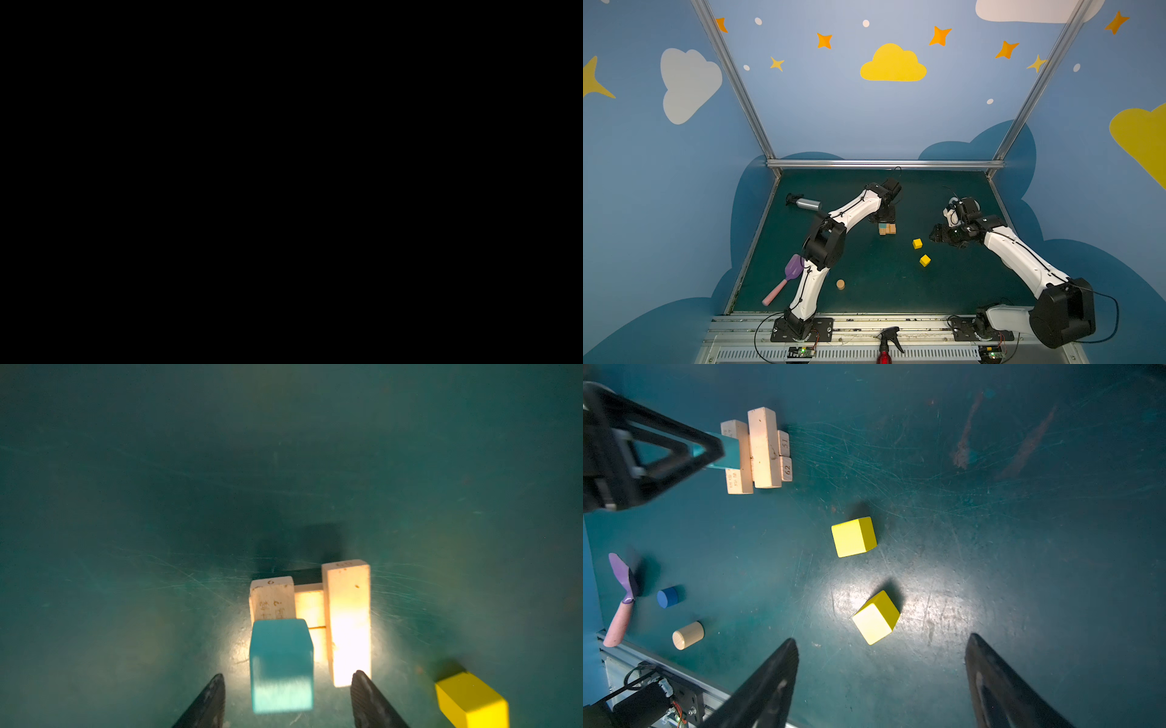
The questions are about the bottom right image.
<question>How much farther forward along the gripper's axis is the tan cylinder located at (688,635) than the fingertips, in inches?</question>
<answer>approximately 6.4 inches</answer>
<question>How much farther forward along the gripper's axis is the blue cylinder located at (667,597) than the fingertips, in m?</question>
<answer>approximately 0.206 metres</answer>
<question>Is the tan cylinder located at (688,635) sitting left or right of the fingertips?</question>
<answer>left</answer>
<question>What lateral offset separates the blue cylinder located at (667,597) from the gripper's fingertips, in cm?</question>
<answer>35.3 centimetres to the left</answer>
